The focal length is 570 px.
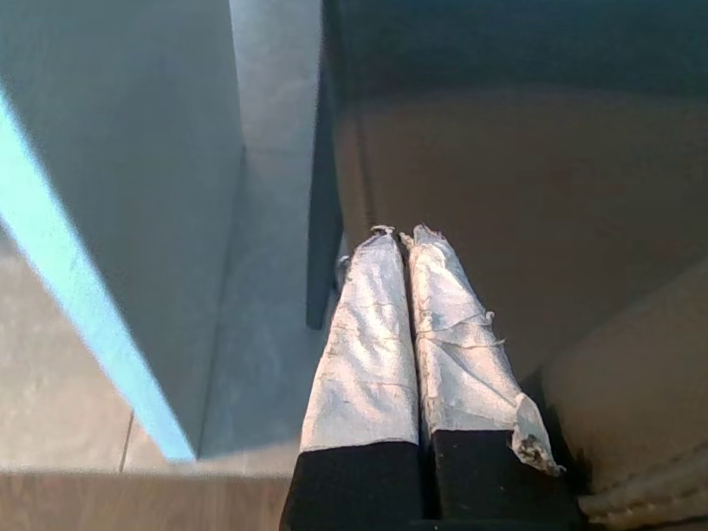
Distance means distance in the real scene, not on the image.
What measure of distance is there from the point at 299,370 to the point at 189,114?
0.404m

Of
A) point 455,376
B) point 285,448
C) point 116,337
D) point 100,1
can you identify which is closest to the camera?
point 455,376

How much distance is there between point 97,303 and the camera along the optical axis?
405mm

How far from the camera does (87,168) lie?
36.1 cm

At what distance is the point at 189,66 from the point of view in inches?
25.36

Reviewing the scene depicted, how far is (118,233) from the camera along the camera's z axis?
0.419 metres

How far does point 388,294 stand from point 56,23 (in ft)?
0.978

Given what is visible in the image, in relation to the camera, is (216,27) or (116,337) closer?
(116,337)

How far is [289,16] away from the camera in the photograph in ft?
4.497

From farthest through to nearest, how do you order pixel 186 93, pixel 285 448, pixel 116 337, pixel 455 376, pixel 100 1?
pixel 285 448 → pixel 186 93 → pixel 116 337 → pixel 100 1 → pixel 455 376

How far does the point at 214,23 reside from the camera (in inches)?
30.77

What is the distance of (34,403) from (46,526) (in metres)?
0.175

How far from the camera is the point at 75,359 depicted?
0.833m

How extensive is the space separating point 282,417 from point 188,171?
1.229ft

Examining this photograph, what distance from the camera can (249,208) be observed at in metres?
1.024

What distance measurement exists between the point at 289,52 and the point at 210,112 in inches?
23.43

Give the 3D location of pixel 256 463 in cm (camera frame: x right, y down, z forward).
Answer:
(-13.4, 27.5, 76.7)

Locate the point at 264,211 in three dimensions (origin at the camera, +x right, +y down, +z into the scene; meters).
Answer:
(-0.162, -0.097, 1.024)

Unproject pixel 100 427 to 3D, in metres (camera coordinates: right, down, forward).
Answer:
(-0.356, 0.229, 0.778)

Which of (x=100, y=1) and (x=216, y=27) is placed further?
(x=216, y=27)

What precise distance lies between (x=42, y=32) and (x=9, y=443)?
0.669m

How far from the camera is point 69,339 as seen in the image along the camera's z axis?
33.52 inches
